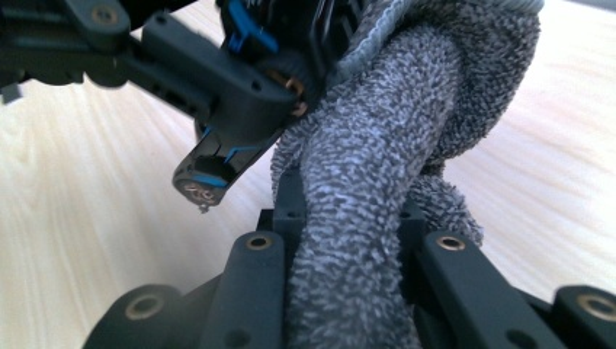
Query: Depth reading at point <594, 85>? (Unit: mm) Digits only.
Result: 254
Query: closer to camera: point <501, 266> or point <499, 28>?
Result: point <499, 28>
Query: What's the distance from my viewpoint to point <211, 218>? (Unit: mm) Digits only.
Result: 234
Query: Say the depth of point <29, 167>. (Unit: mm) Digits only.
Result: 303
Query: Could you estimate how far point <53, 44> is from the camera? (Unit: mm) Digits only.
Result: 69
